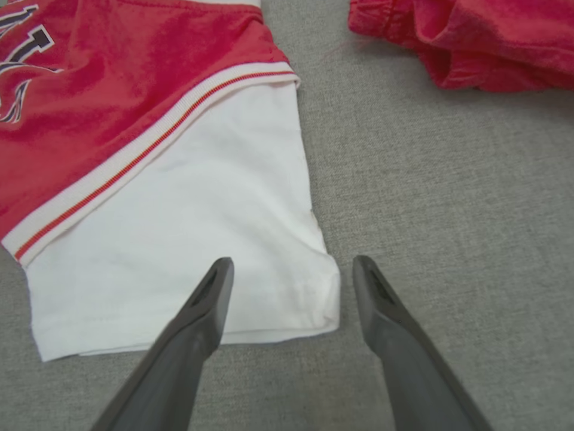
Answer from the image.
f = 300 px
3D distance between the spot at pixel 98,308 and the spot at pixel 122,313 = 11 millimetres
estimated depth of the spot at pixel 124,266 = 119 millimetres
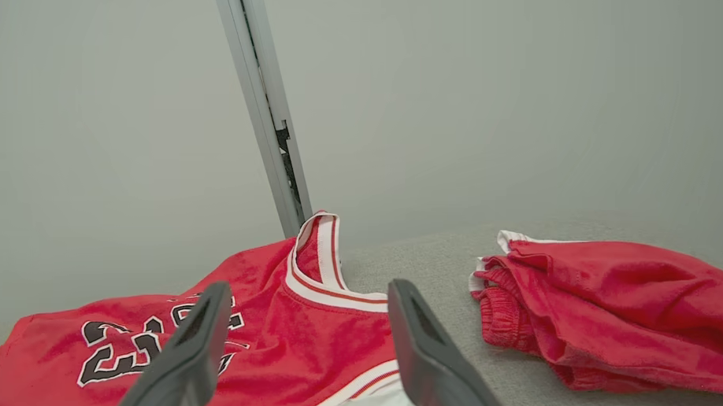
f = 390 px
3D distance between the spot at pixel 721,92 and the spot at pixel 140,212 = 1061 millimetres
estimated depth of the spot at pixel 246,358 = 256 millimetres
